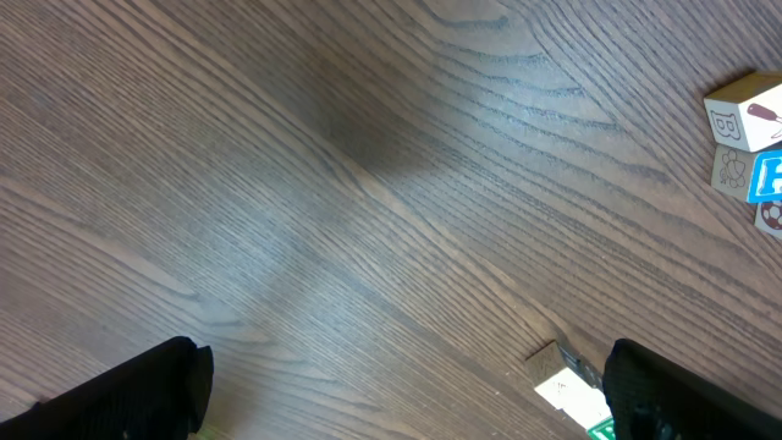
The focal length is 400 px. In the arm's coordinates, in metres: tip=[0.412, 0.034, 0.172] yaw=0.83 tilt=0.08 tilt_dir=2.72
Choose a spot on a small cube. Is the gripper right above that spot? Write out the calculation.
Small cube: pixel (745, 104)
Going straight down, the gripper lands at: (398, 171)
Error right in the picture ≈ 0.181 m
Error up in the picture ≈ 0.048 m
Picture right, in the arm's axes = (cos(yaw), sin(yaw)) = (cos(0.83), sin(0.83)) = (0.675, 0.738)
Picture up, in the arm's axes = (-sin(yaw), cos(yaw)) = (-0.738, 0.675)
Move = error right * picture right + error up * picture up = 0.181 * (0.675, 0.738) + 0.048 * (-0.738, 0.675) = (0.087, 0.166) m
Target = tip + move = (0.412, 0.034) + (0.087, 0.166) = (0.499, 0.200) m
Length of the move = sqrt(0.087^2 + 0.166^2) = 0.187 m
Lined up (within 0.02 m)? 0.187 >= 0.02, so no
